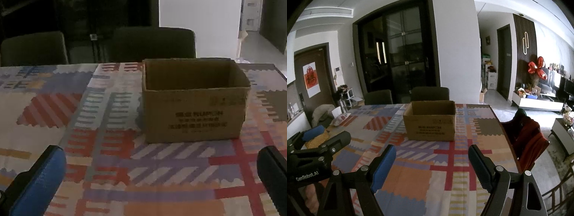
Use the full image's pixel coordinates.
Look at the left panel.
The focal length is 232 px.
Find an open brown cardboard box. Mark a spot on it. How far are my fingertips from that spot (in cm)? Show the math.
Where the fingertips would meet: pixel (161, 142), depth ≈ 13.1 cm
Open brown cardboard box: pixel (194, 105), depth ≈ 47.3 cm
Forward = object depth − fingertip depth = 47.3 − 13.1 = 34.2 cm
Right of the fingertips ≈ 6.9 cm
Down from the fingertips ≈ 1.3 cm
Total distance = √(forward² + right² + down²) = √(34.2² + 6.9² + 1.3²) = 34.9 cm
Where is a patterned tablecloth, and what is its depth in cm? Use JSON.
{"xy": [127, 203], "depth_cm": 39.2}
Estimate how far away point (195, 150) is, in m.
0.513
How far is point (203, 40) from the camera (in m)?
1.677
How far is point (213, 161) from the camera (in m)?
0.478
